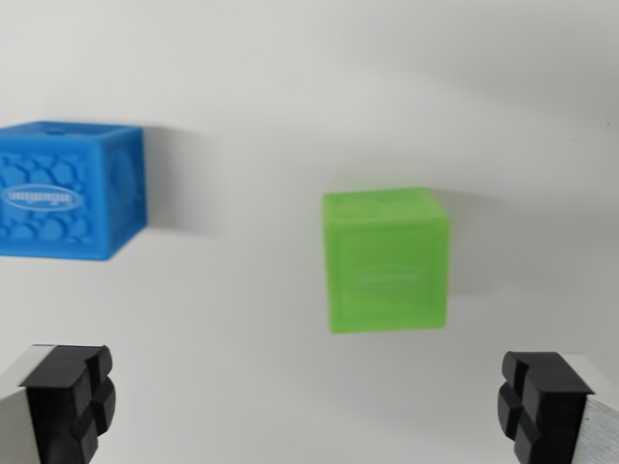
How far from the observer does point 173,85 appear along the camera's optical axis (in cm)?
24.3

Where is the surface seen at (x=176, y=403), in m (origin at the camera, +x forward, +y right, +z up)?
(0.297, -0.085, -0.103)

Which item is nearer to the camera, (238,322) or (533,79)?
(533,79)

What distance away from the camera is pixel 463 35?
0.236 metres

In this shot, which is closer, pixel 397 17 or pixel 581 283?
pixel 397 17

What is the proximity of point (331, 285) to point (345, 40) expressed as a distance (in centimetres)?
11.8

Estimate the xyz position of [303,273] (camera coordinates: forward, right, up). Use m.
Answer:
(0.272, -0.008, -0.022)

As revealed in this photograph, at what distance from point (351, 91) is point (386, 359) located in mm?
153

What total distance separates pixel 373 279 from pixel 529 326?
0.394 feet

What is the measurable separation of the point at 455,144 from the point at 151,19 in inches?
6.31

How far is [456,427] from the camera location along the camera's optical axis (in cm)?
30.2

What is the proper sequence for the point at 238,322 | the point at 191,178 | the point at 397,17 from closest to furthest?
1. the point at 397,17
2. the point at 191,178
3. the point at 238,322

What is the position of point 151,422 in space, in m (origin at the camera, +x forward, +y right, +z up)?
(0.301, -0.101, -0.116)

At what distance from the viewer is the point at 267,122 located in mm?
248

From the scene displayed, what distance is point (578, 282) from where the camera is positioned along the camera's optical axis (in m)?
0.272

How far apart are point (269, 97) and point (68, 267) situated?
14.5 centimetres

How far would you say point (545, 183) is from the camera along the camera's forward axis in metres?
0.256

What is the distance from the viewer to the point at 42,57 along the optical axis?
0.240 m

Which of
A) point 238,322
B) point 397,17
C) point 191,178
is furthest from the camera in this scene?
point 238,322

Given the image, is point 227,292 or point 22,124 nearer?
point 22,124

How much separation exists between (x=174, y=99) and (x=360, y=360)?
0.578 ft

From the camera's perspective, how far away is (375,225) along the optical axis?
20.9 centimetres

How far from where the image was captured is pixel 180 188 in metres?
0.258
